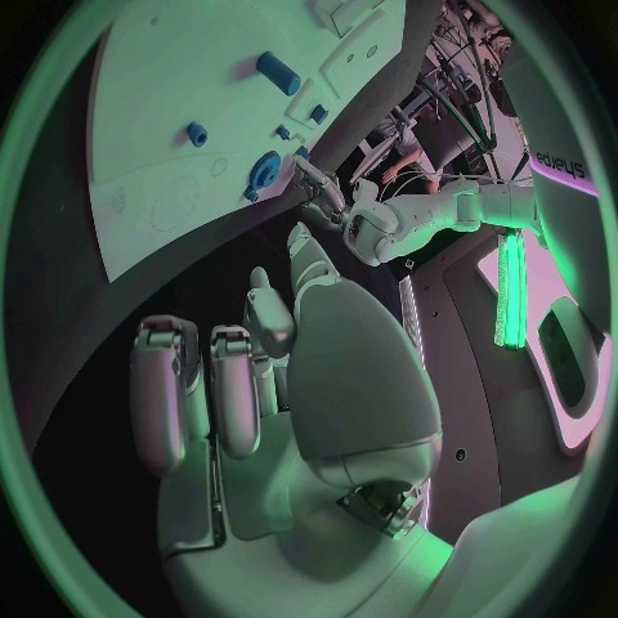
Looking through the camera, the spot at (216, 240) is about 327 mm away.
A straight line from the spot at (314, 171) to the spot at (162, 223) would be 271 mm long.
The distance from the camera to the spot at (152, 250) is 164 mm.
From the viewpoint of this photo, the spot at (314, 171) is 300 mm away.
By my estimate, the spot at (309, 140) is 285 mm from the camera.
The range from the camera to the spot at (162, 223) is 151 mm.
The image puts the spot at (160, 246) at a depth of 173 mm.
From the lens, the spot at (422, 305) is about 1930 mm away.
